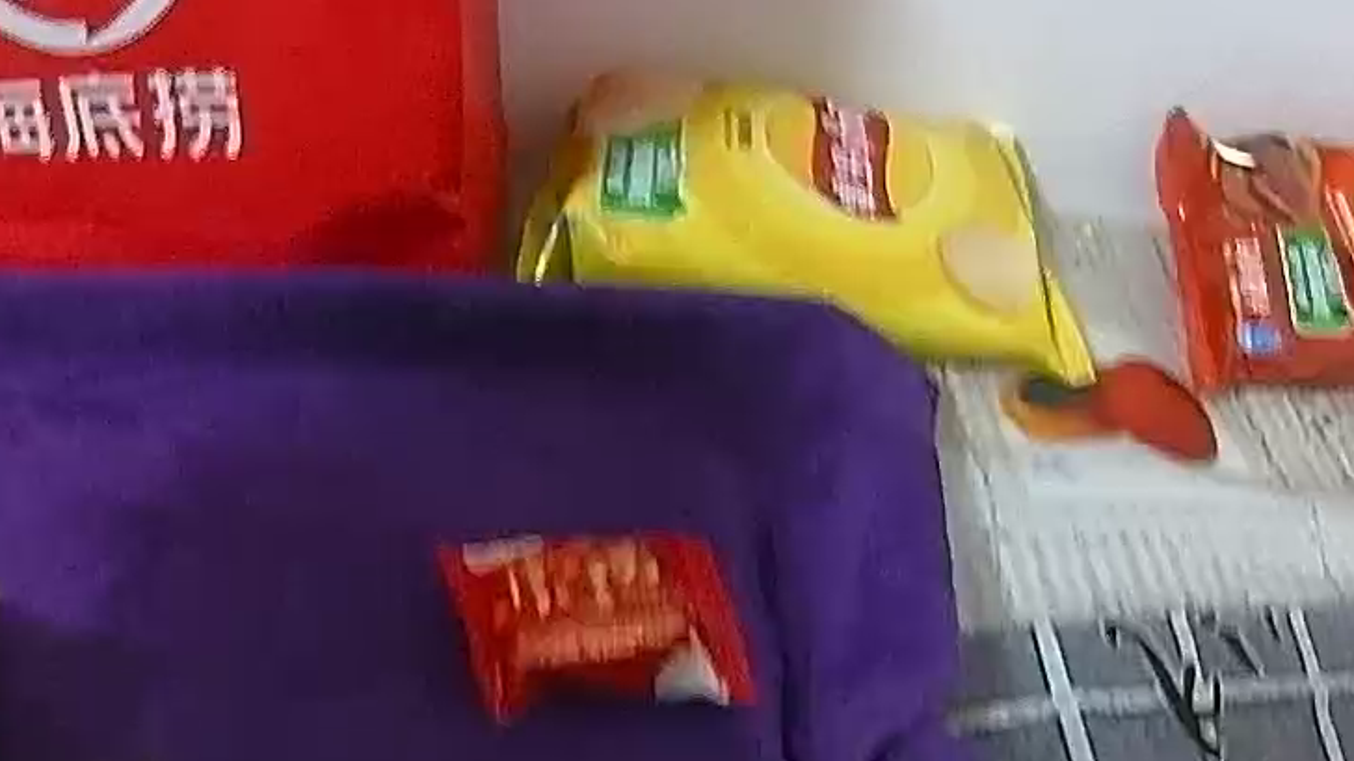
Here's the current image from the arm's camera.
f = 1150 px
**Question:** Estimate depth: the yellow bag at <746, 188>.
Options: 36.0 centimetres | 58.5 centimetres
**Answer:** 36.0 centimetres

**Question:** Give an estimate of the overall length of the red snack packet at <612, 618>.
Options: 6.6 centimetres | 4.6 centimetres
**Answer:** 6.6 centimetres

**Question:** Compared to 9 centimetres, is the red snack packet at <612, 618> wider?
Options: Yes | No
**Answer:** No

